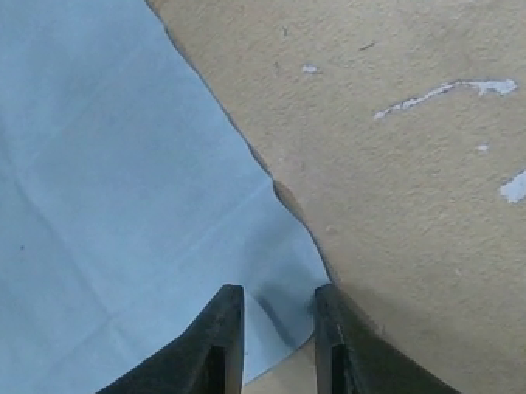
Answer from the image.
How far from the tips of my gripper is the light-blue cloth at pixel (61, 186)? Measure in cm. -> 7.5 cm.
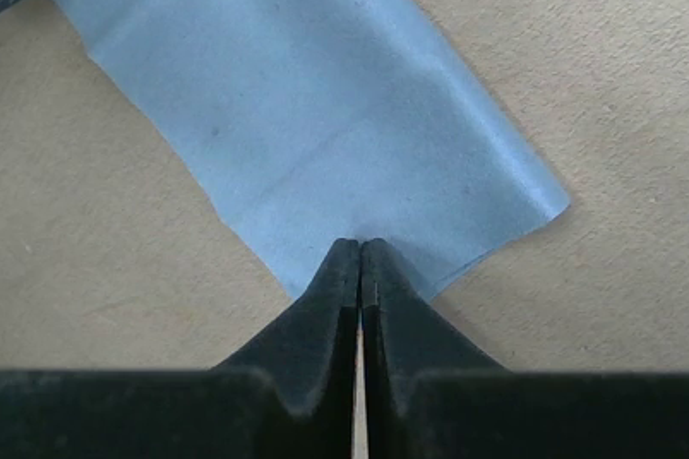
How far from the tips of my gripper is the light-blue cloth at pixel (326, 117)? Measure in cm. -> 3.1 cm.
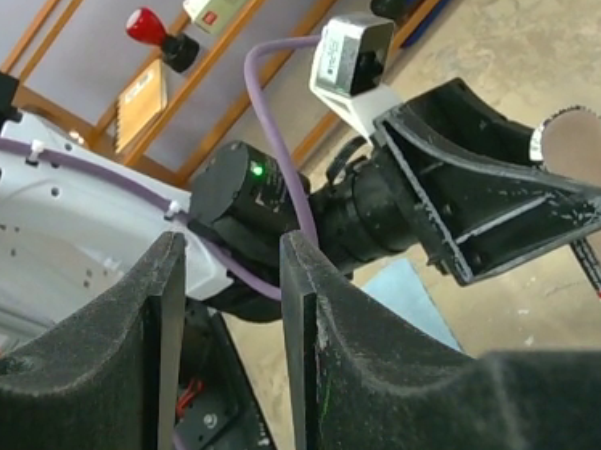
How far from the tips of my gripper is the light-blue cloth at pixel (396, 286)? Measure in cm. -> 42.5 cm.
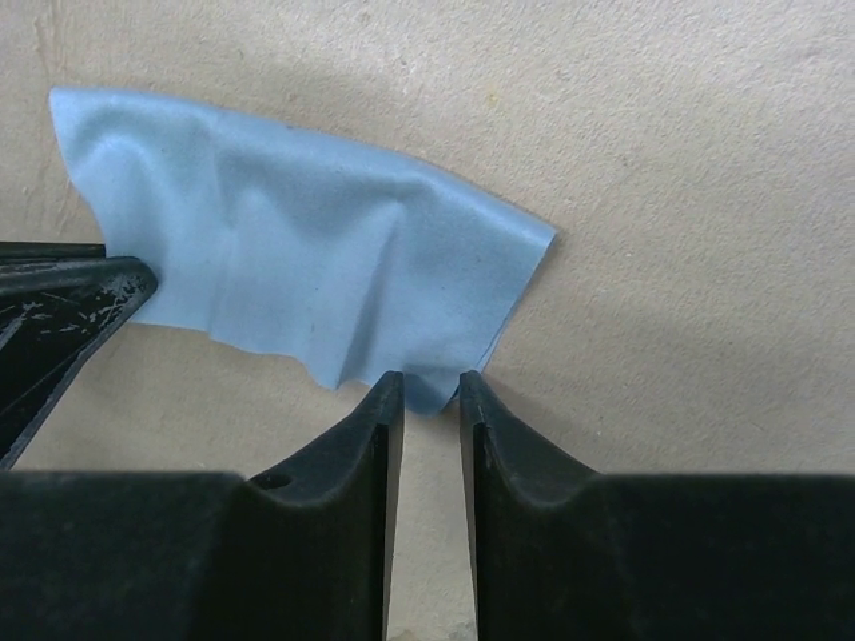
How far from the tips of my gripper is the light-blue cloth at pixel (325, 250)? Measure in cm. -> 4.8 cm.
